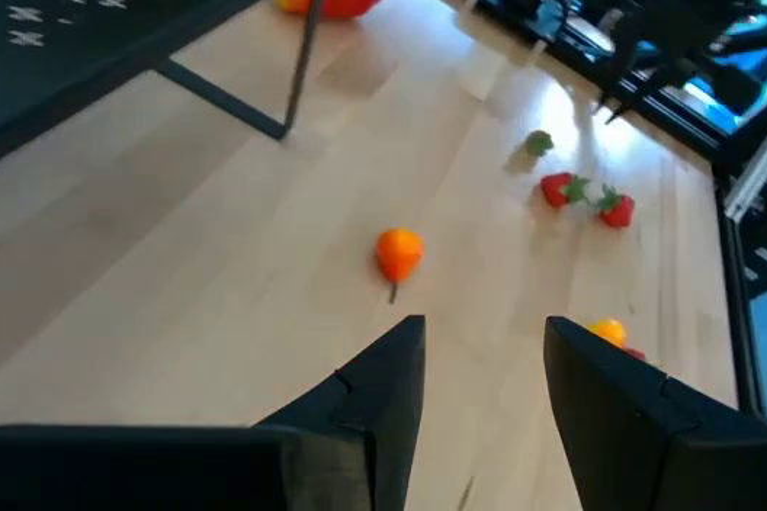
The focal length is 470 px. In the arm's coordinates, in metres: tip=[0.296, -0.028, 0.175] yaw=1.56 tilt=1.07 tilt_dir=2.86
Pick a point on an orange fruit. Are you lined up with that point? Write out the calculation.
Orange fruit: pixel (398, 250)
Where the gripper would land if it went straight down: (301, 488)
Offset right in the picture ~ 0.032 m
Offset up in the picture ~ 0.144 m
Picture right, in the arm's axes = (cos(yaw), sin(yaw)) = (cos(1.56), sin(1.56)) = (0.011, 1.000)
Picture up, in the arm's axes = (-sin(yaw), cos(yaw)) = (-1.000, 0.011)
Move = offset right * picture right + offset up * picture up = 0.032 * (0.011, 1.000) + 0.144 * (-1.000, 0.011) = (-0.144, 0.034) m
Goal = tip + move = (0.296, -0.028) + (-0.144, 0.034) = (0.152, 0.006) m
Distance to move = sqrt((-0.144)**2 + 0.034**2) = 0.148 m
Lined up (within 0.02 m)? 0.148 >= 0.02, so no
